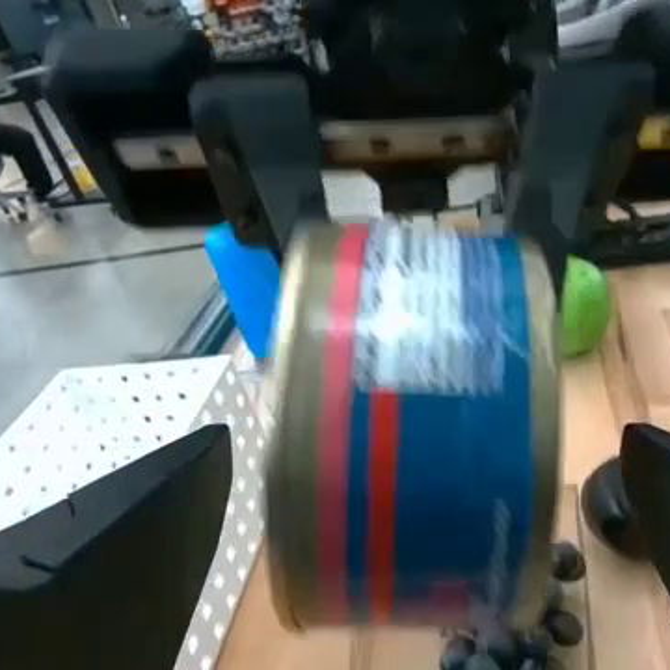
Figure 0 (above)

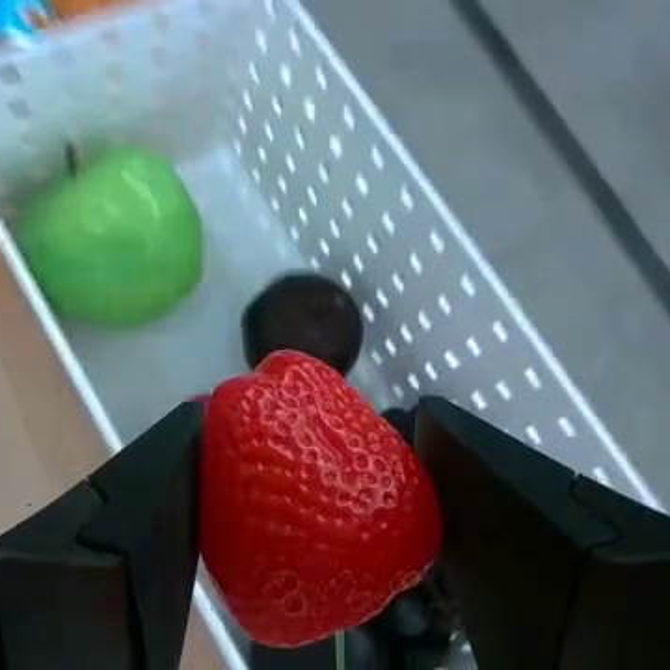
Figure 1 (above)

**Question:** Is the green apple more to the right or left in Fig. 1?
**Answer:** left

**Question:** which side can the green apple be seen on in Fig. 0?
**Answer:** right

